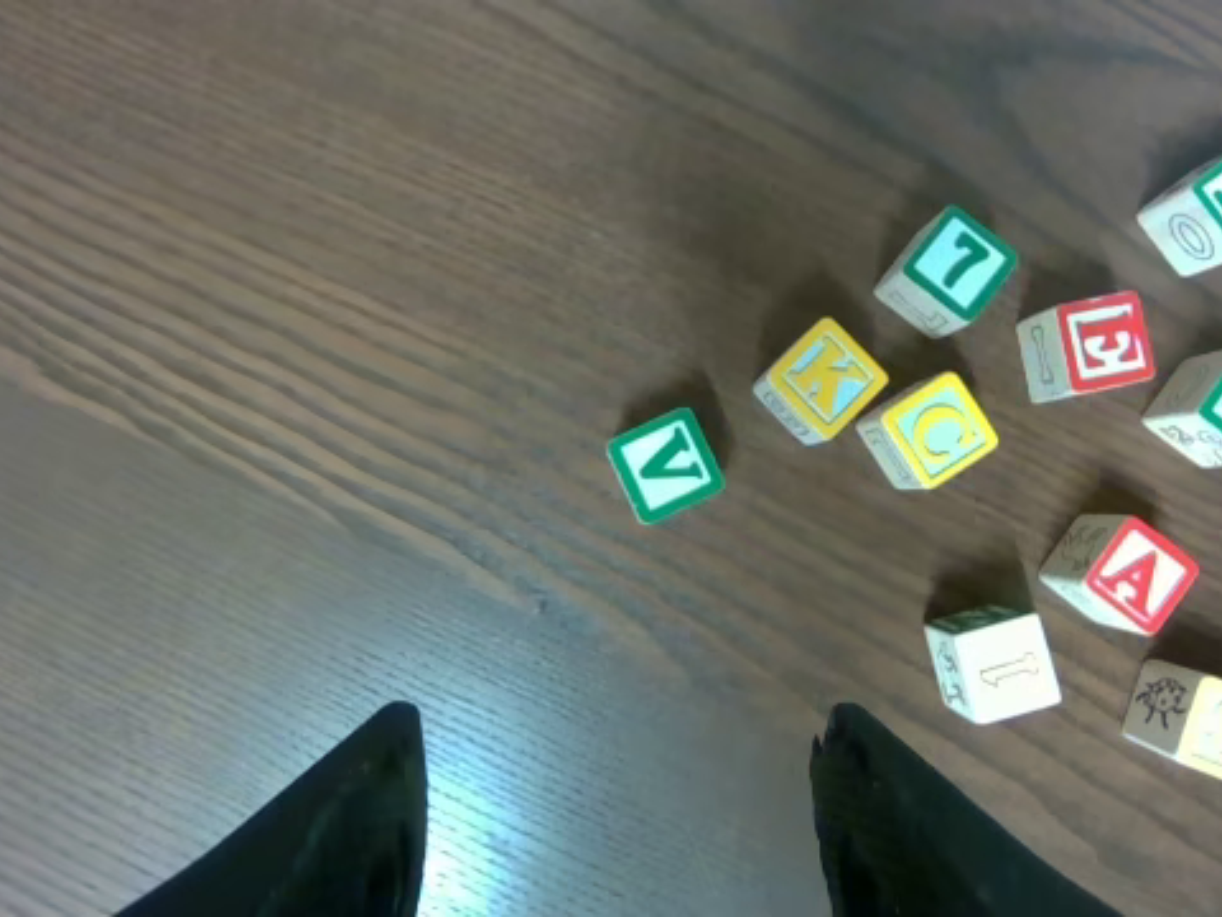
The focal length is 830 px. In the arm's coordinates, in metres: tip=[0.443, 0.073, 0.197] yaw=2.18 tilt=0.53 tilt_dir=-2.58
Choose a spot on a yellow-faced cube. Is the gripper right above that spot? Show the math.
Yellow-faced cube: pixel (927, 434)
Spot straight below the gripper: (596, 597)
Error right in the picture ≈ 0.108 m
Error up in the picture ≈ 0.057 m
Picture right, in the arm's axes = (cos(yaw), sin(yaw)) = (cos(2.18), sin(2.18)) = (-0.572, 0.820)
Picture up, in the arm's axes = (-sin(yaw), cos(yaw)) = (-0.820, -0.572)
Move = error right · picture right + error up · picture up = 0.108 · (-0.572, 0.820) + 0.057 · (-0.820, -0.572) = (-0.109, 0.056) m
Target = tip + move = (0.443, 0.073) + (-0.109, 0.056) = (0.334, 0.129) m
Length of the move = √((-0.109)² + 0.056²) = 0.123 m
Lined up (within 0.02 m)? 0.123 ≥ 0.02, so no
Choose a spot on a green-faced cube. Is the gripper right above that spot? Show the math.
Green-faced cube: pixel (663, 457)
Spot straight below the gripper: (596, 597)
Error right in the picture ≈ 0.021 m
Error up in the picture ≈ 0.048 m
Picture right, in the arm's axes = (cos(yaw), sin(yaw)) = (cos(2.18), sin(2.18)) = (-0.572, 0.820)
Picture up, in the arm's axes = (-sin(yaw), cos(yaw)) = (-0.820, -0.572)
Move = error right · picture right + error up · picture up = 0.021 · (-0.572, 0.820) + 0.048 · (-0.820, -0.572) = (-0.051, -0.010) m
Target = tip + move = (0.443, 0.073) + (-0.051, -0.010) = (0.392, 0.063) m
Length of the move = √((-0.051)² + (-0.010)²) = 0.052 m
Lined up (within 0.02 m)? 0.052 ≥ 0.02, so no
